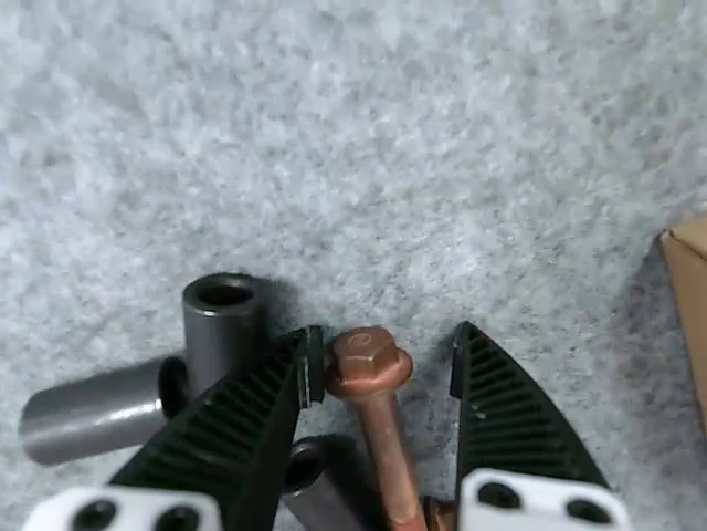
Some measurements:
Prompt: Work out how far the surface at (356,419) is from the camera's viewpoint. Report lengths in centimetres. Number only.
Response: 15.0

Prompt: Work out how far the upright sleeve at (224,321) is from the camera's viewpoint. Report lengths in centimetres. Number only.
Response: 11.8

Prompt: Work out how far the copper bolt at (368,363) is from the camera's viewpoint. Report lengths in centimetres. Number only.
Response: 12.8

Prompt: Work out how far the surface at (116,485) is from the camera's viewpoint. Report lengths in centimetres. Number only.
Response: 7.9

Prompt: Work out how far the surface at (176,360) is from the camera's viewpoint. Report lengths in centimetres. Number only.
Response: 13.5

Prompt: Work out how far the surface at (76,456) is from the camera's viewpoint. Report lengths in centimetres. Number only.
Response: 13.2

